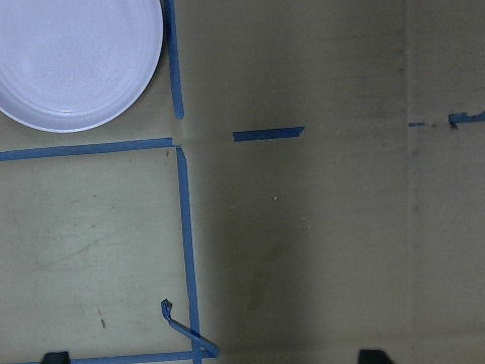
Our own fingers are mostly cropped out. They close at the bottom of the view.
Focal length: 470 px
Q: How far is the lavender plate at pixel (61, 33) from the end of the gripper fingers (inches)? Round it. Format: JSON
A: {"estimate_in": 16}
